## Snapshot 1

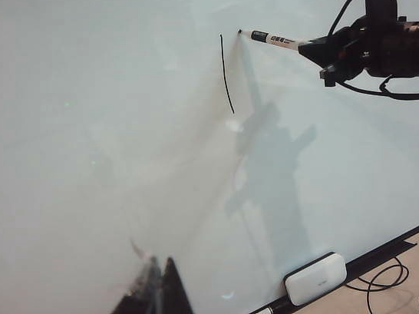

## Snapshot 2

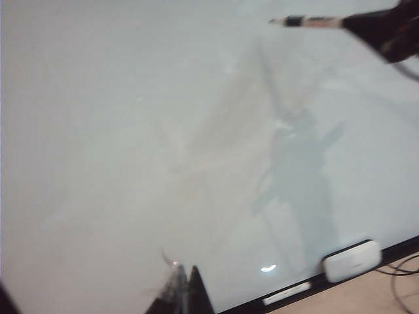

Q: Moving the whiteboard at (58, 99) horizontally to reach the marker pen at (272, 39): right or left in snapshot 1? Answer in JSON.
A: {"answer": "right"}
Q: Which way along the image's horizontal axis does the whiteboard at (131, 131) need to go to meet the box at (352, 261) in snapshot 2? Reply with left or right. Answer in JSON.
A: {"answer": "right"}
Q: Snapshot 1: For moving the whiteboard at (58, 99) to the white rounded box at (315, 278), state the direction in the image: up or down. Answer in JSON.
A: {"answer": "down"}
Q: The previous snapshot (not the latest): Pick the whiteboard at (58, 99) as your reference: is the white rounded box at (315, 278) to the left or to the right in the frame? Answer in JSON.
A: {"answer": "right"}
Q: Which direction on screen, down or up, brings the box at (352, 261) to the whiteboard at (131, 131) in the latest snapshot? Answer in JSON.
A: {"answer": "up"}
